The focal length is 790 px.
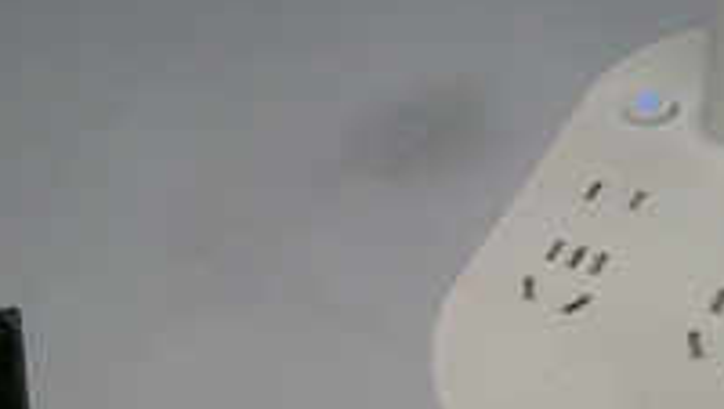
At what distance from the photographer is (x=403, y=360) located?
24.3 centimetres

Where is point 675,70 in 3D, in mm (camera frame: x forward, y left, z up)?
(253, -97, 41)

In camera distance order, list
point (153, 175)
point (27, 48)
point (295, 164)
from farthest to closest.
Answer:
point (27, 48) → point (153, 175) → point (295, 164)

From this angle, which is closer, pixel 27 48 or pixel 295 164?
pixel 295 164

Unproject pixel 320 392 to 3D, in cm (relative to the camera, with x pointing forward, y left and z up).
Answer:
(24.4, 1.3, -5.9)

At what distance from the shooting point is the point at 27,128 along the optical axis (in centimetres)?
41.1

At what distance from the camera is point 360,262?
277 mm

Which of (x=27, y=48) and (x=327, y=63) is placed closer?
(x=327, y=63)

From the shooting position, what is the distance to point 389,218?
287 mm

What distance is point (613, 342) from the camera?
194 millimetres

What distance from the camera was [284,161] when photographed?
32.8 centimetres

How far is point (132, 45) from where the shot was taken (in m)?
0.435

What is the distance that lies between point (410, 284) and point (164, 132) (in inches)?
6.42

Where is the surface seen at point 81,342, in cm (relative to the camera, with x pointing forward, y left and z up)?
(29.1, 10.7, -5.2)

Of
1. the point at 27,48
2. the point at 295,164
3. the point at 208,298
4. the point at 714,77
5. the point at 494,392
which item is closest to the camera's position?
the point at 494,392

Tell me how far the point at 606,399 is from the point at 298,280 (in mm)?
126

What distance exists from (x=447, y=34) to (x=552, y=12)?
0.044 m

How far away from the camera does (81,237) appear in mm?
334

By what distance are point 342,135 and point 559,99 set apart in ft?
0.283

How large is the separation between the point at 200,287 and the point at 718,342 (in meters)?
0.179

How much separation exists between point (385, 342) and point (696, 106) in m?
0.117

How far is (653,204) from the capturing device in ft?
0.720

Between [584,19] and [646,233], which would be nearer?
[646,233]
